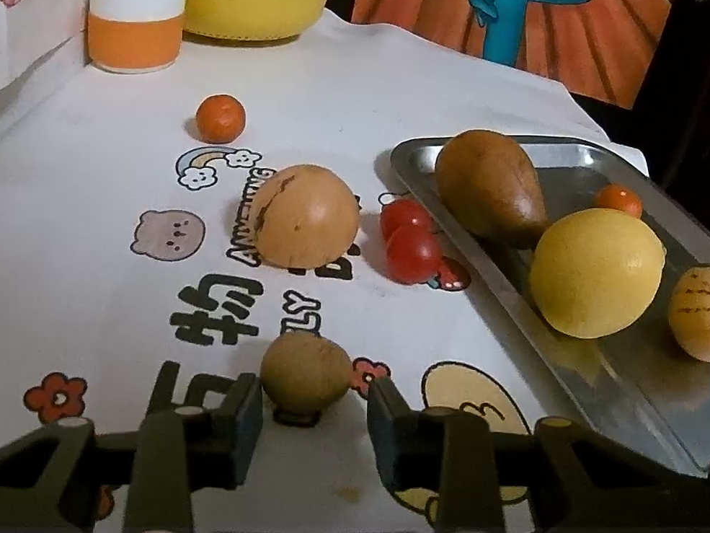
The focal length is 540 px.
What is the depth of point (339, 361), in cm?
16.0
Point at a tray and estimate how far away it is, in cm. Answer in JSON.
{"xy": [683, 412], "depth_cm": 19.3}
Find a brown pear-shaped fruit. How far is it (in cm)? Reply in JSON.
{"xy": [487, 181], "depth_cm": 25.1}
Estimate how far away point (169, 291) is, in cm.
20.8
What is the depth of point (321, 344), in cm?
16.1
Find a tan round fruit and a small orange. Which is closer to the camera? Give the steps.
Tan round fruit: pixel (307, 217), depth ≈ 21.5 cm
Small orange: pixel (219, 116), depth ≈ 30.2 cm
Depths: 21.5 < 30.2
Answer: tan round fruit
